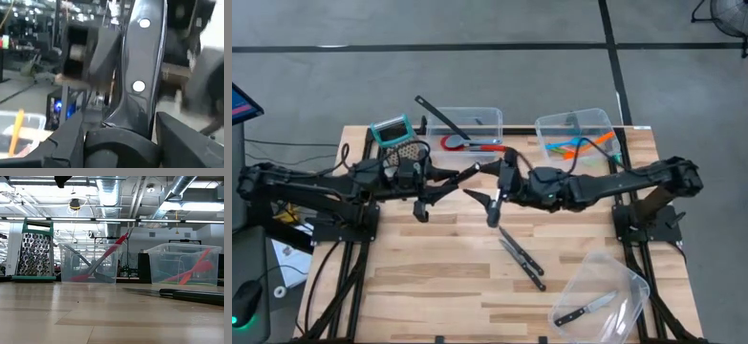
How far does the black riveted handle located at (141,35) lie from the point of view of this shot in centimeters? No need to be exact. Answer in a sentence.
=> The black riveted handle located at (141,35) appears at a camera distance of 12 centimeters.
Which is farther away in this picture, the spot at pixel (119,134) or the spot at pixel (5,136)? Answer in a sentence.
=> Between the spot at pixel (119,134) and the spot at pixel (5,136), the one lying at greater depth is the spot at pixel (5,136).
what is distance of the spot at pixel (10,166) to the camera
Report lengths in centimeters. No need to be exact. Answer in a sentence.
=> The camera sees the spot at pixel (10,166) at a depth of 3 centimeters.
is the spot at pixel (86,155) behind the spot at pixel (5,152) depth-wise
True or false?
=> False
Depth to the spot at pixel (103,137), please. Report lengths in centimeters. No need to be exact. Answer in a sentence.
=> From where the picture was taken, the spot at pixel (103,137) is about 9 centimeters away.
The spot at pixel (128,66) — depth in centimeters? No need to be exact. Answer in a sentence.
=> By my estimate, the spot at pixel (128,66) is 11 centimeters from the camera.
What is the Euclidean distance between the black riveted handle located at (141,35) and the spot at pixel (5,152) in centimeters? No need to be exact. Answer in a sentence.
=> The estimated distance from the spot at pixel (5,152) to the black riveted handle located at (141,35) is 61 centimeters.
